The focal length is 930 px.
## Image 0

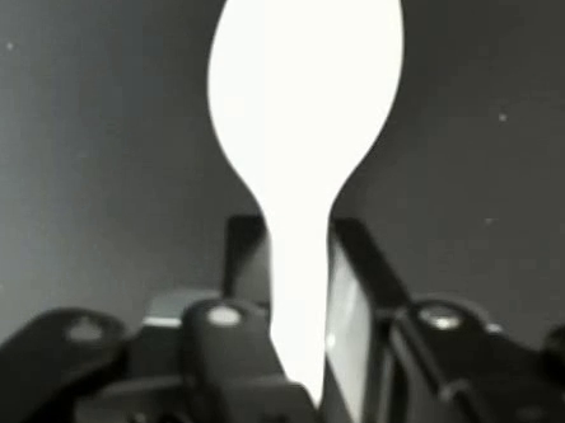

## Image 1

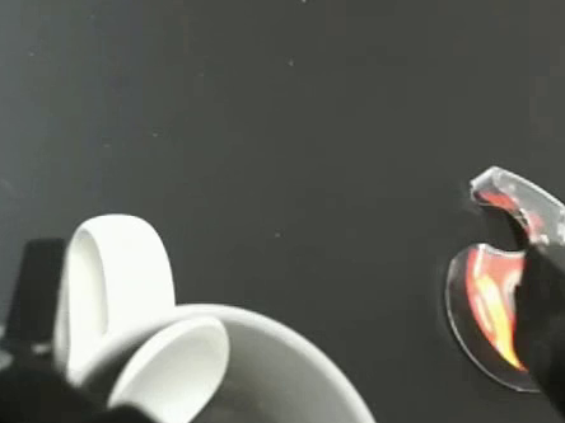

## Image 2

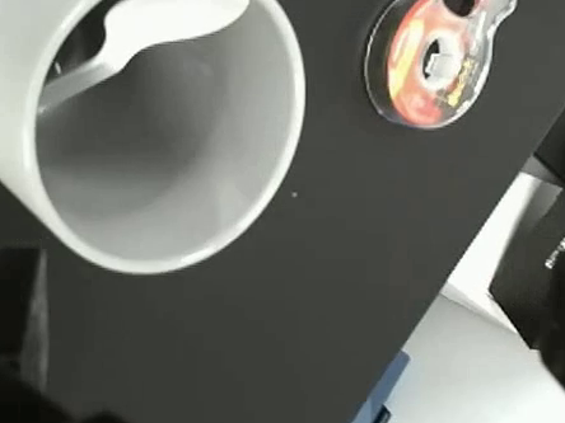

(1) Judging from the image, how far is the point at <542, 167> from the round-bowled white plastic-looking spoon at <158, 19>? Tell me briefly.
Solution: Roughly 23.7 in.
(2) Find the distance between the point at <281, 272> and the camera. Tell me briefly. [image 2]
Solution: 18.1 in.
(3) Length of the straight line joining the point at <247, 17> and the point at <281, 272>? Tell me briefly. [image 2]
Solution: 8.9 in
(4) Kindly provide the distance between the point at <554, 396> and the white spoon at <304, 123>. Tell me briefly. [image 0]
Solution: Roughly 3.0 in in a straight line.
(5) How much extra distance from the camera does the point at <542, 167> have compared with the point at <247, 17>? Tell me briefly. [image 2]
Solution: Roughly 21.3 in.
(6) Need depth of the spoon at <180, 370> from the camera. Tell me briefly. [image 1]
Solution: Close to 8.3 in.
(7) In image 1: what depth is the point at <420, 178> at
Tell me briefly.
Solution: About 16.8 in.
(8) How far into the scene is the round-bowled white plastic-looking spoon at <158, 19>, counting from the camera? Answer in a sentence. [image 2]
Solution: It's about 9.3 in away.
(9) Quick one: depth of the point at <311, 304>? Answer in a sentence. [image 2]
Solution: The depth is 18.9 in.
